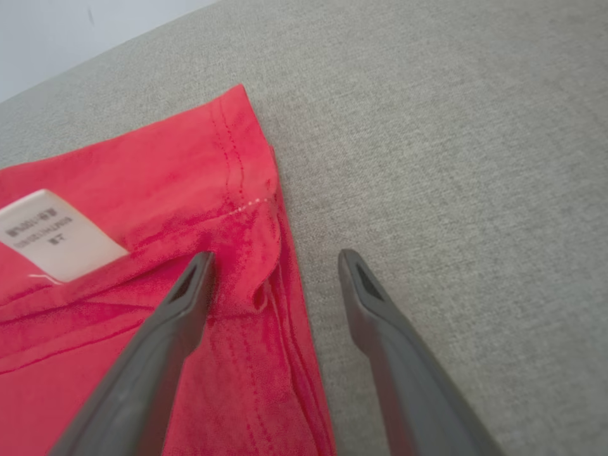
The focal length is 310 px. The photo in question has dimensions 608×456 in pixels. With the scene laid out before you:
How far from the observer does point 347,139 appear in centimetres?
13.6

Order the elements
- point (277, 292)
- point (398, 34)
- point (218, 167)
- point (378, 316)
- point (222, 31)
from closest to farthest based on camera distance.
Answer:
1. point (378, 316)
2. point (277, 292)
3. point (218, 167)
4. point (398, 34)
5. point (222, 31)

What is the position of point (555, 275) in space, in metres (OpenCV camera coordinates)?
(0.074, 0.014, 0.092)

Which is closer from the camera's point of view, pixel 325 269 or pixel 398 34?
pixel 325 269

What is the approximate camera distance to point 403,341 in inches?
2.87

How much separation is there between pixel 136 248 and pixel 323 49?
14.6 centimetres

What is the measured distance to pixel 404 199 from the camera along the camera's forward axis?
0.379 feet

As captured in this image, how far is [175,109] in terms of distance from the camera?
180 millimetres

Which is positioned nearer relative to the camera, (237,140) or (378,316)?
(378,316)

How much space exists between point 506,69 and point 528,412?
13.5cm

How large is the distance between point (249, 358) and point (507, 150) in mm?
118

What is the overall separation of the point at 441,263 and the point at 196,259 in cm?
8.1

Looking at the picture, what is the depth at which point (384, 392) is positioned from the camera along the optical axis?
0.230ft

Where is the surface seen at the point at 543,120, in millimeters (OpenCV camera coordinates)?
(91, -41, 121)

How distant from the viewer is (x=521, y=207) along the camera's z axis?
0.105 metres

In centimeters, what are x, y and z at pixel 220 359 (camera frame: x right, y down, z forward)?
(-2.8, 4.3, 9.7)

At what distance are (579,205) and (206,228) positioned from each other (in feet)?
0.412

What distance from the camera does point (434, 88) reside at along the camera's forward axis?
14.2 cm

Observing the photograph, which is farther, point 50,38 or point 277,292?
point 50,38

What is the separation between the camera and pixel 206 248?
0.112 metres

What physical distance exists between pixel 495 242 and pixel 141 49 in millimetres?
296

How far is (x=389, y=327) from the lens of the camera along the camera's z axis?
7.7 cm

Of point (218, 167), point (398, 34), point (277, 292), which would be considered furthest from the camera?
point (398, 34)
